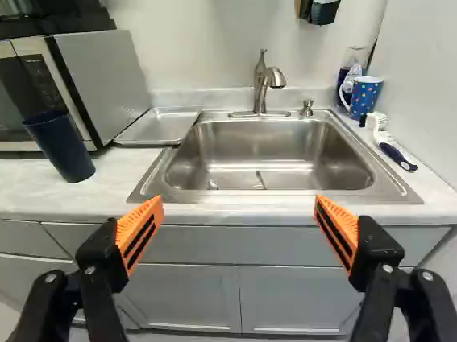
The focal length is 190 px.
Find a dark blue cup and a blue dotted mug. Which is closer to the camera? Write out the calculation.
Dark blue cup: at (53, 130), depth ≈ 40.2 cm
Blue dotted mug: at (367, 88), depth ≈ 64.5 cm
Depths: 40.2 < 64.5
Closer: dark blue cup
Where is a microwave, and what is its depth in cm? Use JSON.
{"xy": [85, 74], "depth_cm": 49.8}
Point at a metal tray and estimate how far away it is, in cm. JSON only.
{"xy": [162, 126], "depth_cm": 73.8}
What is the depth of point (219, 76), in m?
0.830
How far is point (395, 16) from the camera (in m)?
0.582
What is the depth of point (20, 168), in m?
0.558
